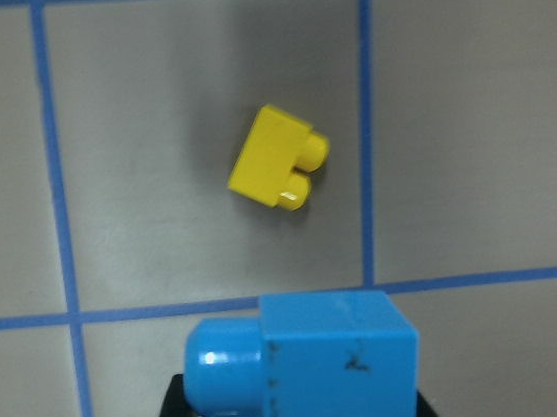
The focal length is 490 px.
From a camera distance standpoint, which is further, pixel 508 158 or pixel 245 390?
pixel 508 158

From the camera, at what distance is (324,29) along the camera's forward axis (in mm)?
368

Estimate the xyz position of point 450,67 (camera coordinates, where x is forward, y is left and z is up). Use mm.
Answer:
(382, -132, 108)

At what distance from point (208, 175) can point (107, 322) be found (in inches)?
5.66

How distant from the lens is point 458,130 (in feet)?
1.282

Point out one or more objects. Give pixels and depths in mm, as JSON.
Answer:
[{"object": "yellow brick", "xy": [277, 158], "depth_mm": 347}, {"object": "blue brick", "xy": [328, 376], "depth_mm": 114}]

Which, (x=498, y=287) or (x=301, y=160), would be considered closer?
(x=301, y=160)

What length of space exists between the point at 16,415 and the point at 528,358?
1.432ft

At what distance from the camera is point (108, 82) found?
1.169 feet

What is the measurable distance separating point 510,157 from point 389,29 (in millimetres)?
141

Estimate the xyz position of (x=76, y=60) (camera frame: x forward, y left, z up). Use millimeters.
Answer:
(351, 147, 108)

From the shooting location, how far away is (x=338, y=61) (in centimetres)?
37.2

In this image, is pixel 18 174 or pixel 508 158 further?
pixel 508 158

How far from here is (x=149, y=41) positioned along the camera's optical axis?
1.165 ft

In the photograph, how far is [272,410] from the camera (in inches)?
4.53

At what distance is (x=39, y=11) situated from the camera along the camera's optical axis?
34.4 cm

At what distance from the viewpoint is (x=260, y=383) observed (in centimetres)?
12.0

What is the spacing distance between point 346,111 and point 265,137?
75 millimetres
